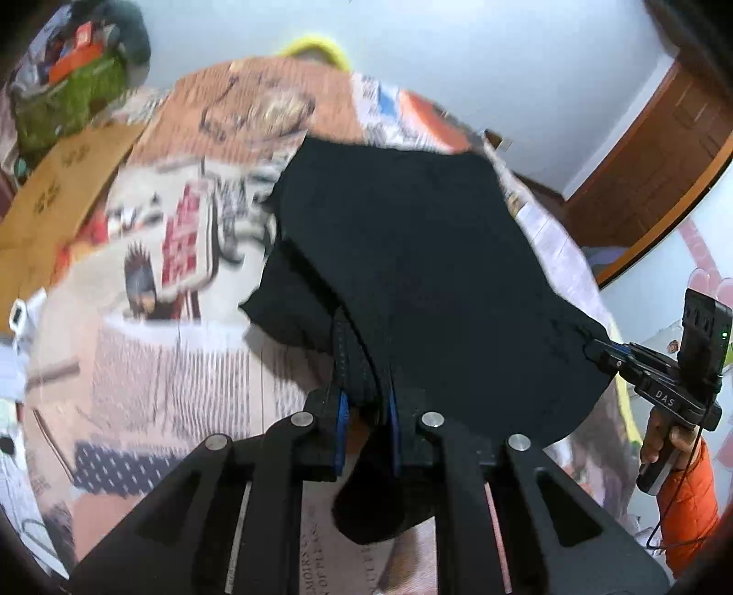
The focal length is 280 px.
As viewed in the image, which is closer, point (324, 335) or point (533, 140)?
point (324, 335)

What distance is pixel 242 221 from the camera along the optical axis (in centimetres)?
26.4

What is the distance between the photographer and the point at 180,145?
1.083 ft

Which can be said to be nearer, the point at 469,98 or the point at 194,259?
the point at 194,259

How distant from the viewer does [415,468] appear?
0.211ft

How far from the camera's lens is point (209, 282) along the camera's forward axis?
20.7 cm

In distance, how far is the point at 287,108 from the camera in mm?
428

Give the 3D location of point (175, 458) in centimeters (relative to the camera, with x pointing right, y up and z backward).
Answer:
(-12.2, -10.4, -12.5)

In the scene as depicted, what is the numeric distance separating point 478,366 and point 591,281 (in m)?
0.342

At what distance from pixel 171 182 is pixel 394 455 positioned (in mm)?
432

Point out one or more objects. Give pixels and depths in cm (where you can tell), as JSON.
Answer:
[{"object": "printed cloth", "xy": [183, 380], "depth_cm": 16.4}, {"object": "wooden door", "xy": [655, 170]}, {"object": "black garment", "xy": [412, 256]}, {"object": "cardboard box", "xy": [60, 192]}, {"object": "green bag", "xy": [69, 105]}, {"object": "orange sleeve", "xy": [692, 499]}]

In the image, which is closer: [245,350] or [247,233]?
[245,350]

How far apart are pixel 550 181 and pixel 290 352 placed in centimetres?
240.2

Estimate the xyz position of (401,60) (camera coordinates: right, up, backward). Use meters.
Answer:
(0.163, 1.148, -1.012)

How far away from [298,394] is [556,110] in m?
2.061

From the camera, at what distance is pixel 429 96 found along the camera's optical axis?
120.7 centimetres

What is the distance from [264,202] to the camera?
296 mm

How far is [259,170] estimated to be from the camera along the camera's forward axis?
0.320 m
